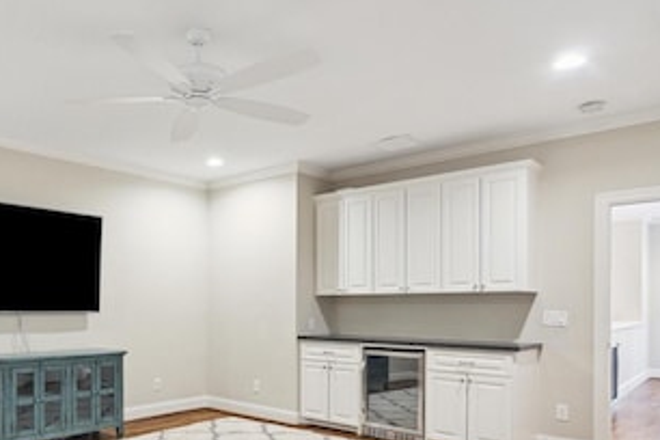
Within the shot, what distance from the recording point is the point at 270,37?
10.3 feet

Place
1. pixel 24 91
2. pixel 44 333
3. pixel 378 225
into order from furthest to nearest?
pixel 378 225 > pixel 44 333 > pixel 24 91

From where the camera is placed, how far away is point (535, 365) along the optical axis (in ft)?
16.3

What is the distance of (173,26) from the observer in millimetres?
2937

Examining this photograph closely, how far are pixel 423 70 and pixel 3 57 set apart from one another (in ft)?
8.07

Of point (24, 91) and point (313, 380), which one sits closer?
point (24, 91)

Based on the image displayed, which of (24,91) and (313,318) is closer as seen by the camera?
(24,91)

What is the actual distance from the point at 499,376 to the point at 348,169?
258cm

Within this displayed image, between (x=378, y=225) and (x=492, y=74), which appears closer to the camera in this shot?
(x=492, y=74)

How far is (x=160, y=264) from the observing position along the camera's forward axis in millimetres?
5753

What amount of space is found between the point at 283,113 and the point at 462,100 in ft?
4.98

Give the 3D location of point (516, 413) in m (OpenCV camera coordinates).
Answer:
(1.33, 1.46, 4.55)

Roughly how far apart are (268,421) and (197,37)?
3823mm

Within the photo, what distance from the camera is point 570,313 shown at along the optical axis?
4.98 m

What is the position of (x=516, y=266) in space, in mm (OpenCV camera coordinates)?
(1393, 403, 4980)

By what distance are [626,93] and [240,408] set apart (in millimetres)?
4149

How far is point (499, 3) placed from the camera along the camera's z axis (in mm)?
3059

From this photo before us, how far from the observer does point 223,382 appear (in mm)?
5984

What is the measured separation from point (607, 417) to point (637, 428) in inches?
72.1

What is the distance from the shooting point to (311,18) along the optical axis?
3016 millimetres

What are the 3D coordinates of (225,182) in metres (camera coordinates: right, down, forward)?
(-1.17, -0.40, 6.28)

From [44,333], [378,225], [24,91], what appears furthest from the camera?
[378,225]

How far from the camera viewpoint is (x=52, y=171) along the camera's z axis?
192 inches
